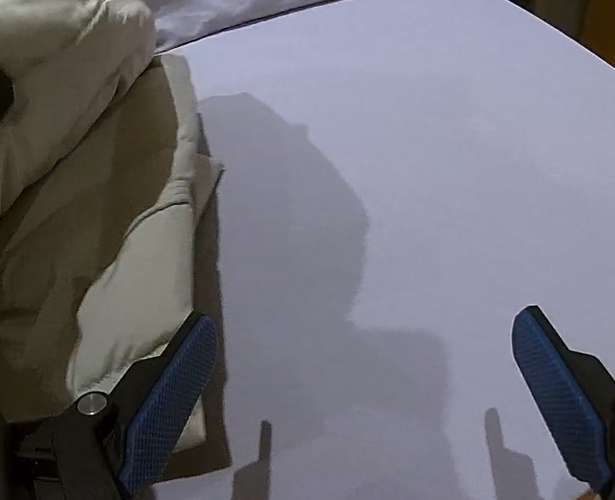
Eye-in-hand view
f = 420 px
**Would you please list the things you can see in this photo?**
I can see a beige fabric item, a pale lavender surface with shadows on it, some pale fabric at the top, and two black gripper fingers with blue pads.

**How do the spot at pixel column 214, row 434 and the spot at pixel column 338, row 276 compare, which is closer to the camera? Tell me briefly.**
The spot at pixel column 214, row 434 is nearer.

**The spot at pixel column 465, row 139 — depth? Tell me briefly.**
Depth: 23.3 centimeters.

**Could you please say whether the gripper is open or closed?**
It is open.

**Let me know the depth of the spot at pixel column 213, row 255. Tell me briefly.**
21.6 centimeters from the camera.

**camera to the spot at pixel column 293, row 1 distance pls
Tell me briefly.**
37.3 centimeters from the camera.

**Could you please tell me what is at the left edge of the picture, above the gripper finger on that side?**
It is a cream or beige padded fabric item with a folded edge.

